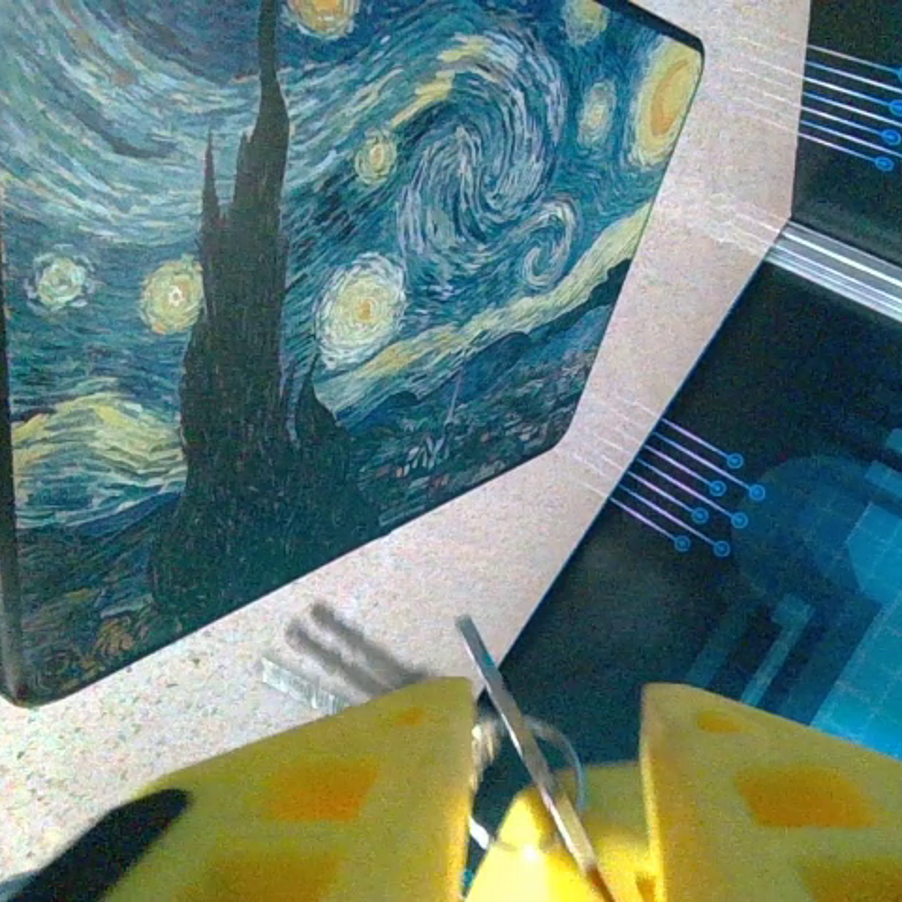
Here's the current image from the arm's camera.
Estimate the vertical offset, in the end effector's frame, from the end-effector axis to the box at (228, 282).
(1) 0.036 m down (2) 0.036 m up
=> (2)
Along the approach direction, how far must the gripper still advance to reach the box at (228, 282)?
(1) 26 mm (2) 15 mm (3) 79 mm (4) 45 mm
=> (3)
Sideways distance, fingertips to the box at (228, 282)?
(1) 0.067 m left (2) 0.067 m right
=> (1)
